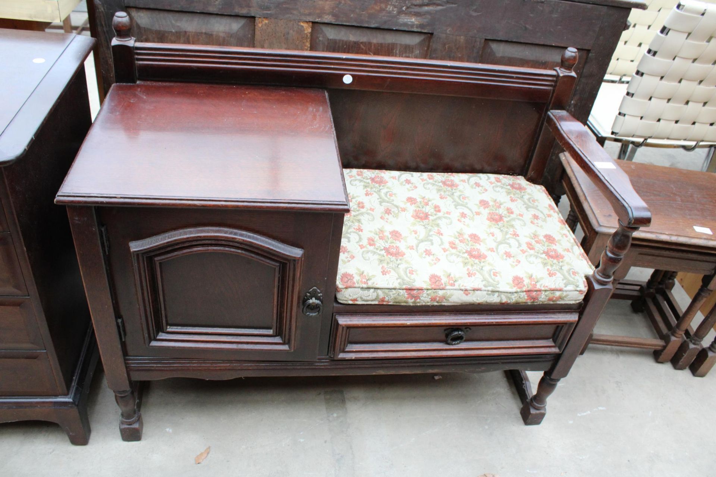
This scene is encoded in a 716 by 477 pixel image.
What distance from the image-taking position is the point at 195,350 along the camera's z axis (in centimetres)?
133

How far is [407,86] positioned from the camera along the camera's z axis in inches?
62.7

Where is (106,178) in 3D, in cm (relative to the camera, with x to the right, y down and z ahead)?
(-48, -12, 106)

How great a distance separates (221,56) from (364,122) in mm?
453

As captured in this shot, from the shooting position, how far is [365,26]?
79.1 inches

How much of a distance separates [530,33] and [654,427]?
1.44 m

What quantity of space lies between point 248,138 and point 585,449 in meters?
1.32

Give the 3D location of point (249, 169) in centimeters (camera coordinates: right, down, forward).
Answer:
(-22, -14, 114)

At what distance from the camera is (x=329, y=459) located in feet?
5.01

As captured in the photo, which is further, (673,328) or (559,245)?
(673,328)

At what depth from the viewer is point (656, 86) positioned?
205 centimetres

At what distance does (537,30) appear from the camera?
6.85 feet

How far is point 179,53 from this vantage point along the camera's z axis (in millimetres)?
1439

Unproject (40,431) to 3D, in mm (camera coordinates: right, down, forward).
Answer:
(-862, 524, 1502)

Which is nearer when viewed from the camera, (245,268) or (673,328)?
(245,268)

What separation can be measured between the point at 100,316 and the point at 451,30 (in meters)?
1.56

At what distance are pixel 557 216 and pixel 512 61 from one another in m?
0.82

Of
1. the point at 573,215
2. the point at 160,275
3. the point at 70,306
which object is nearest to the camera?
the point at 160,275

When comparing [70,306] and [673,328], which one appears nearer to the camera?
[70,306]

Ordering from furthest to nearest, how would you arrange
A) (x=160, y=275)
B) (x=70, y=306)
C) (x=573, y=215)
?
1. (x=573, y=215)
2. (x=70, y=306)
3. (x=160, y=275)

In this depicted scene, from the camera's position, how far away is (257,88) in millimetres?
1499

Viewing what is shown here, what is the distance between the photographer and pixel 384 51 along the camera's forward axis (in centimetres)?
209

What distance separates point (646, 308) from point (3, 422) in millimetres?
2190
